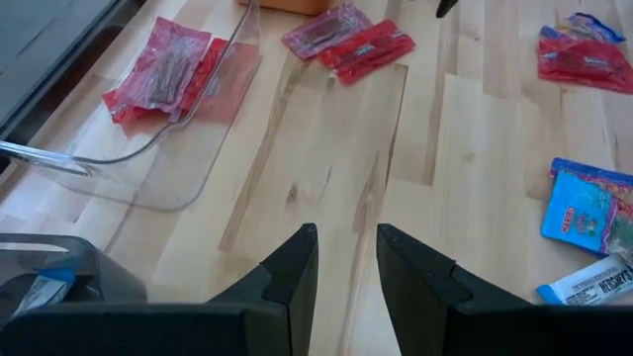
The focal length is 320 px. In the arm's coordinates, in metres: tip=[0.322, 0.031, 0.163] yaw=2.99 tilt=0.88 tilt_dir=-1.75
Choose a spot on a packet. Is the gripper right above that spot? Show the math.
Packet: at (377, 45)
Going straight down, the gripper lands at: (327, 311)
Offset right in the picture: about 0.065 m
Offset up in the picture: about 0.298 m
Picture right, in the arm's axes = (cos(yaw), sin(yaw)) = (cos(2.99), sin(2.99)) = (-0.989, 0.151)
Picture up, in the arm's axes = (-sin(yaw), cos(yaw)) = (-0.151, -0.989)
Move = offset right * picture right + offset up * picture up = 0.065 * (-0.989, 0.151) + 0.298 * (-0.151, -0.989) = (-0.109, -0.285) m
Goal = tip + move = (0.322, 0.031) + (-0.109, -0.285) = (0.213, -0.254) m
Length of the move = sqrt((-0.109)^2 + (-0.285)^2) = 0.305 m
Lined up (within 0.02 m)? 0.305 >= 0.02, so no
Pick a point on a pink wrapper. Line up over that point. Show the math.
Pink wrapper: at (152, 88)
Going straight down, the gripper lands at: (327, 311)
Offset right in the picture: about -0.178 m
Offset up in the picture: about 0.210 m
Picture right, in the arm's axes = (cos(yaw), sin(yaw)) = (cos(2.99), sin(2.99)) = (-0.989, 0.151)
Picture up, in the arm's axes = (-sin(yaw), cos(yaw)) = (-0.151, -0.989)
Move = offset right * picture right + offset up * picture up = -0.178 * (-0.989, 0.151) + 0.210 * (-0.151, -0.989) = (0.144, -0.235) m
Goal = tip + move = (0.322, 0.031) + (0.144, -0.235) = (0.466, -0.204) m
Length of the move = sqrt(0.144^2 + (-0.235)^2) = 0.276 m
Lined up before moving (within 0.02 m)? 0.276 >= 0.02, so no
